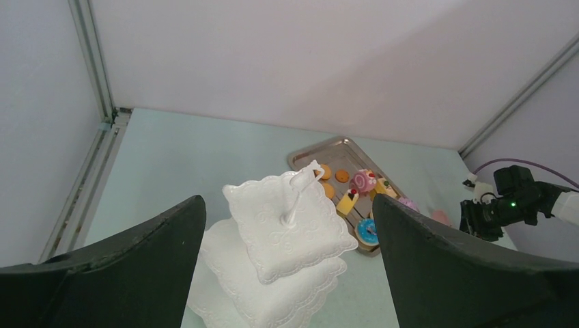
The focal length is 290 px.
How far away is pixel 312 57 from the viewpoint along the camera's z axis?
753mm

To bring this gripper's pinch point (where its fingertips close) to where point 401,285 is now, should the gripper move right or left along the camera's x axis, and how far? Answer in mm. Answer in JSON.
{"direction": "right", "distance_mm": 45}

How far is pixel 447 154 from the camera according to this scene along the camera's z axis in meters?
1.064

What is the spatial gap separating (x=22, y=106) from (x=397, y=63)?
813 millimetres

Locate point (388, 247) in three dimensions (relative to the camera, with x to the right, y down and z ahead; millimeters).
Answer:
(42, 36, 127)

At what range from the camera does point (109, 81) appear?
74.9 cm

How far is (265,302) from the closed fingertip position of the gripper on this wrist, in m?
0.356

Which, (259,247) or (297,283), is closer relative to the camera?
(259,247)

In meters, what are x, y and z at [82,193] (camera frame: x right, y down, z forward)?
(-0.472, 0.065, 0.656)

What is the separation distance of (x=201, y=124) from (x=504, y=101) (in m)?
0.950

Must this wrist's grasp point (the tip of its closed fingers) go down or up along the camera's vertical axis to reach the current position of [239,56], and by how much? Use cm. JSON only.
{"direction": "up", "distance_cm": 28.8}

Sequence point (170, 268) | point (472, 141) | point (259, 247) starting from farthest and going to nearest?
1. point (472, 141)
2. point (259, 247)
3. point (170, 268)

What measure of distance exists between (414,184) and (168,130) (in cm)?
74.5

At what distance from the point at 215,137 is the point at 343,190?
385 mm

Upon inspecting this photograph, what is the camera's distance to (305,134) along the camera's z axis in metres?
0.926

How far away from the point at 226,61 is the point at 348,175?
17.95 inches

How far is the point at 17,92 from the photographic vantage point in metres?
0.463

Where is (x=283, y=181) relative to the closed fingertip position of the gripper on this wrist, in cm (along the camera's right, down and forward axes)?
(-1.0, 0.7, 29.2)

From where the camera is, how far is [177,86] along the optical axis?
30.67 inches

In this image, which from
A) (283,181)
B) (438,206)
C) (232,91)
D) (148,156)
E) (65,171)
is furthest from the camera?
(438,206)

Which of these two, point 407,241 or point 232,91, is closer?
point 407,241

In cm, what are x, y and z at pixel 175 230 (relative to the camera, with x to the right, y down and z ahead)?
(-4.3, 2.4, 10.8)

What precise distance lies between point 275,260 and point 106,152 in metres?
0.595

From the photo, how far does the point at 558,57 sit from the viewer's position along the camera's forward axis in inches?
32.25

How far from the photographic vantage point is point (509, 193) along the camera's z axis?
2.151 feet

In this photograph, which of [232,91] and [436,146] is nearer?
[232,91]

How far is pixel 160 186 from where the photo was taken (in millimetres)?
679
